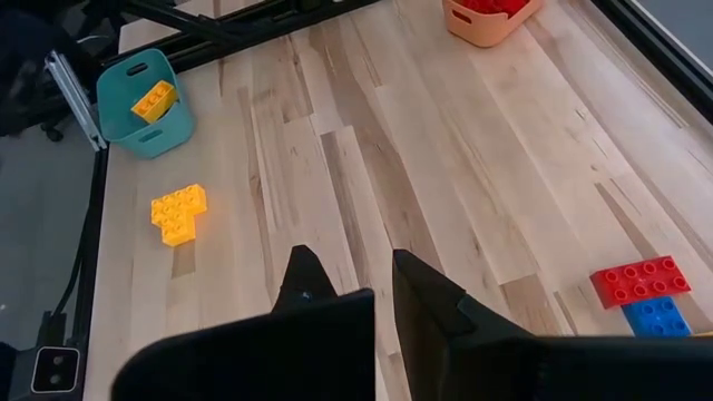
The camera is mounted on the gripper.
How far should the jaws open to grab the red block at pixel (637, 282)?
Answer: 3.1 centimeters
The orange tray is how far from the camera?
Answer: 46.4 centimeters
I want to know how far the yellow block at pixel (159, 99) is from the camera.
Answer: 52.7 centimeters
